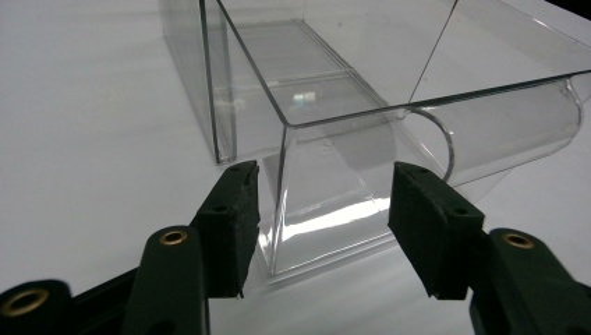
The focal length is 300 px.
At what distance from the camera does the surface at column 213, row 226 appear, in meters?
0.073 meters

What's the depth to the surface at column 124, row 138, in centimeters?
21.5 centimeters

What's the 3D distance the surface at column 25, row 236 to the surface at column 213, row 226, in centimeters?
15.5 centimeters

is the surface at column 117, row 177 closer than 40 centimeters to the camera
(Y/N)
Y

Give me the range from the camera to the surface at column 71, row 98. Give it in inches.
9.3 inches

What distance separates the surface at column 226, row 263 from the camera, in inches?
3.0 inches

